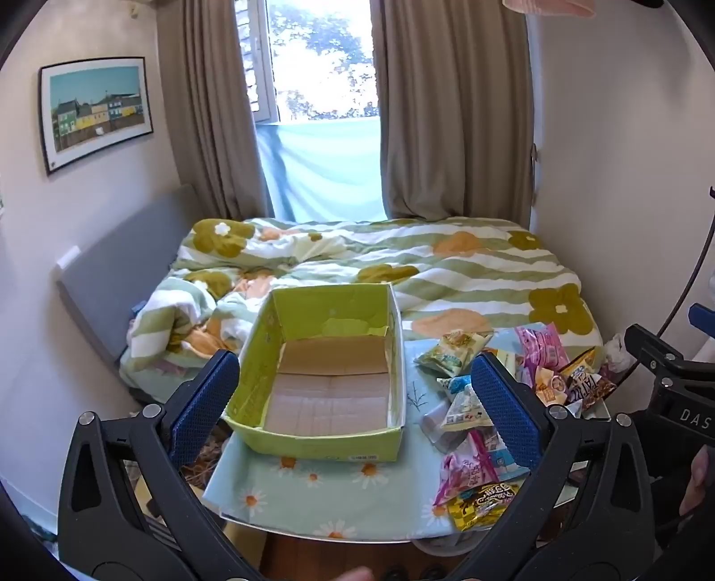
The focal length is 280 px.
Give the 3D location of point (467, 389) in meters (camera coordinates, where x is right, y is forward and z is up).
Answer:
(0.161, 0.359, -0.168)

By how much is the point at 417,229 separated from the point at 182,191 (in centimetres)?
138.0

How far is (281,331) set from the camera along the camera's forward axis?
0.597 m

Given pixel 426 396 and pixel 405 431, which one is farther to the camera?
pixel 426 396

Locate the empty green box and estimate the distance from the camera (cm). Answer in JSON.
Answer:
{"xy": [326, 380], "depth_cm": 51.6}

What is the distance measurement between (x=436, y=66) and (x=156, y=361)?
68.36 inches

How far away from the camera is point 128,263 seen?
938 millimetres

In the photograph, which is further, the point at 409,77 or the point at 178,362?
the point at 409,77

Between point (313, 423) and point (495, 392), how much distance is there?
427 millimetres

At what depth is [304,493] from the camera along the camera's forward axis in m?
0.329

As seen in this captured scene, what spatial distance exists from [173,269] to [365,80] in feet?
4.745

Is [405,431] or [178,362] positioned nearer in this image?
[405,431]

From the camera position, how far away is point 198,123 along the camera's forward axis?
117.6 cm

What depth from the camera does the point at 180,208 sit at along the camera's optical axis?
1.336 meters

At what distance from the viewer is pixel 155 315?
27.78 inches

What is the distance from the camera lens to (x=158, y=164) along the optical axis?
3.922 ft

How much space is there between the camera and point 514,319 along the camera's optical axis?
816 mm

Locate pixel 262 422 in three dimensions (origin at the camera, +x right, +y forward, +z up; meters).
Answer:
(-0.176, 0.433, -0.271)
